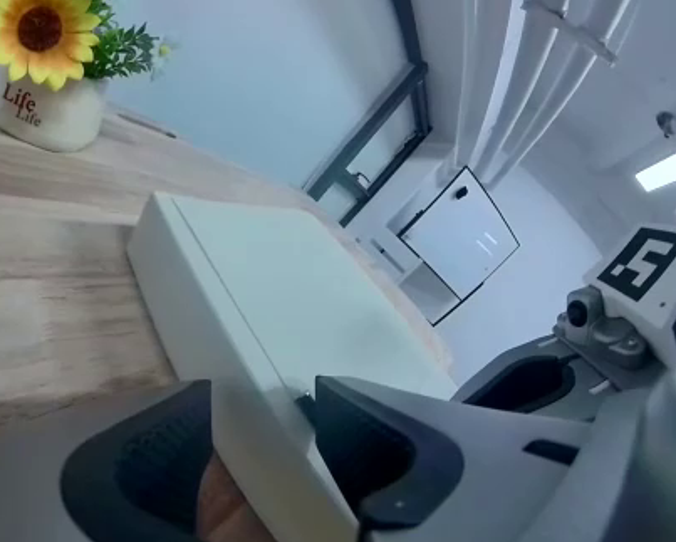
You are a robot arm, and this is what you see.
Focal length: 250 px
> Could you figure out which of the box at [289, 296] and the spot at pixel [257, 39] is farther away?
spot at pixel [257, 39]
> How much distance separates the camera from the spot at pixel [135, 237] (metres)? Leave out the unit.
0.130
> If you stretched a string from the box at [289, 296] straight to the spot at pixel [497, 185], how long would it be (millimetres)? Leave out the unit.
3257
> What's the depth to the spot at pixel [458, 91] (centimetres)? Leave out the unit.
135.1
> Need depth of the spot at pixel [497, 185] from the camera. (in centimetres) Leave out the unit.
266.2
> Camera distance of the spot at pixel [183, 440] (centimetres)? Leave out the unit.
6.6
